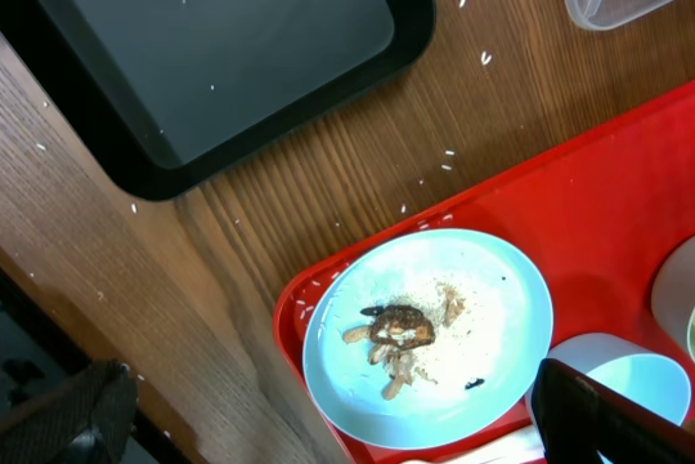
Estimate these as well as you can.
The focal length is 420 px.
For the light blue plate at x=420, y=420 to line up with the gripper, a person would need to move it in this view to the left.
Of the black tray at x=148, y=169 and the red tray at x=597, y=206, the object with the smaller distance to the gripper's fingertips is the black tray.
